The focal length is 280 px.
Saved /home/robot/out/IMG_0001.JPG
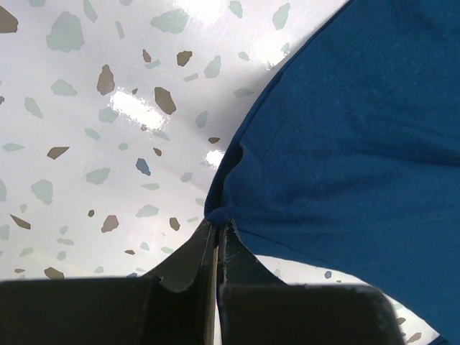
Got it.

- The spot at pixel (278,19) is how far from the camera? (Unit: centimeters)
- 19.1 centimeters
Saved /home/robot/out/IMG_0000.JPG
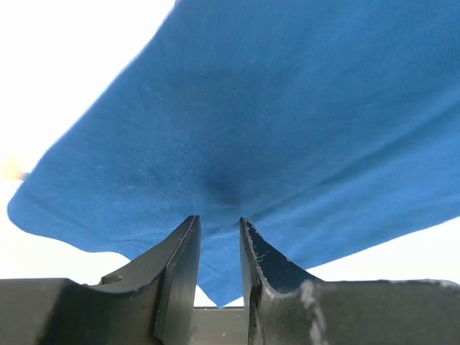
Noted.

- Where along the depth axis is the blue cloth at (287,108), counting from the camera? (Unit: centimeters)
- 12.4 centimeters
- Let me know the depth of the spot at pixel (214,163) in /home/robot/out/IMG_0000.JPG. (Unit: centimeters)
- 14.4 centimeters
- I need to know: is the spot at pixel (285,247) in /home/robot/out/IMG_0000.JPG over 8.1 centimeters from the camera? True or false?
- True
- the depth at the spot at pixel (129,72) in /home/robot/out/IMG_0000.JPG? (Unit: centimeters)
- 11.2 centimeters
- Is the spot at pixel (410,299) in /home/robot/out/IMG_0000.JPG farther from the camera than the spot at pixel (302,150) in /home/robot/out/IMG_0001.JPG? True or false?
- False
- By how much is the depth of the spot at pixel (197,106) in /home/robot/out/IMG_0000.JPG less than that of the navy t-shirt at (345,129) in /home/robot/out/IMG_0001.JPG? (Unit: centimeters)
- 10.1 centimeters
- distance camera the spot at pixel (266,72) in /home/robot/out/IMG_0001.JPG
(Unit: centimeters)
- 20.4 centimeters
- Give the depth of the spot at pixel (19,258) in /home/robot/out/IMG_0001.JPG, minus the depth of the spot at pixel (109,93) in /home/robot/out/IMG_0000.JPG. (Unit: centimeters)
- 13.2 centimeters
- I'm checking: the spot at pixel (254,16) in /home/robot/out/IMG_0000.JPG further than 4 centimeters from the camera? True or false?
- True
